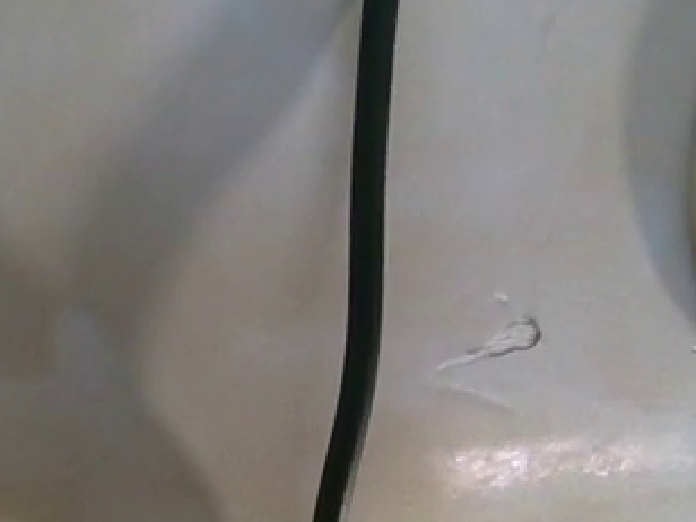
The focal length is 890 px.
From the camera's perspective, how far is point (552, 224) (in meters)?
0.09

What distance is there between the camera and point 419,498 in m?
0.10

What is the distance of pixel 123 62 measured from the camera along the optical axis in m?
0.08

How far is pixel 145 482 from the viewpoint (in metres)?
0.09

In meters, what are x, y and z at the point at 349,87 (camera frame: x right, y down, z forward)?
(0.000, -0.016, 0.086)

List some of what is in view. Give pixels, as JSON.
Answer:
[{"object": "black cables", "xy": [358, 245]}]

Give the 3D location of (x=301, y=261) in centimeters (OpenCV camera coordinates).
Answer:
(-0.5, 0.0, 8.8)

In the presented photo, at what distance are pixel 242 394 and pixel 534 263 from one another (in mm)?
32

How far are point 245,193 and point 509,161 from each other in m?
0.03

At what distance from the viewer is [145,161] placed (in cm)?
8.2

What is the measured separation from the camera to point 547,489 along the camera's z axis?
99 mm

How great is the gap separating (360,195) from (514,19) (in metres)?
0.02

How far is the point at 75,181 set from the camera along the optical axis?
3.19 inches

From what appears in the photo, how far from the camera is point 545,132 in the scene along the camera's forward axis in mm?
92
